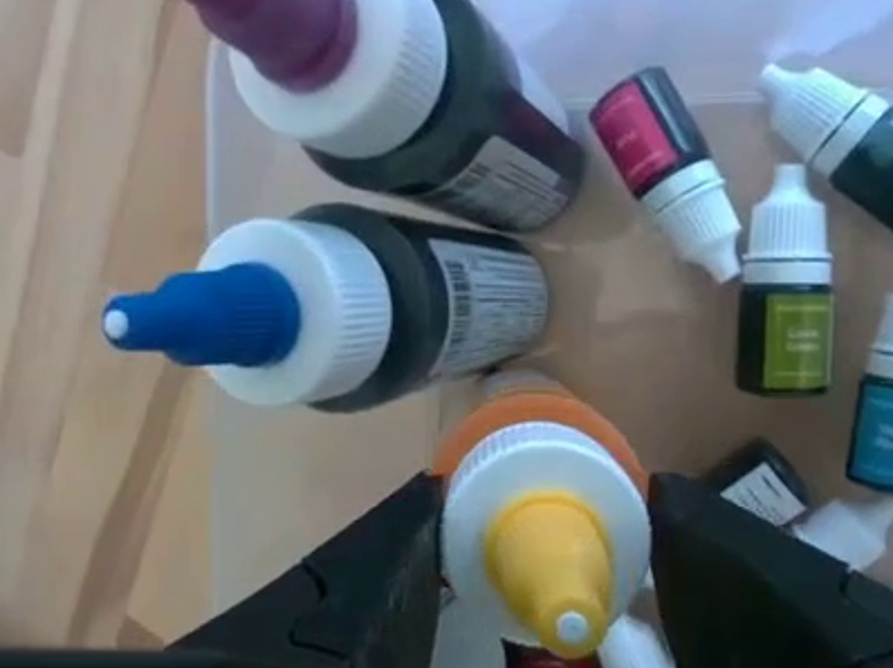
Swiping on a touchscreen showing this image from the food coloring bottle located at (378, 72) straight over to the yellow cap located at (548, 543), would the swipe go left or right?
A. left
B. right
B
Trimming the picture from its right side, which would disappear sooner: the yellow cap located at (548, 543) or the food coloring bottle located at (378, 72)?
A. the food coloring bottle
B. the yellow cap
B
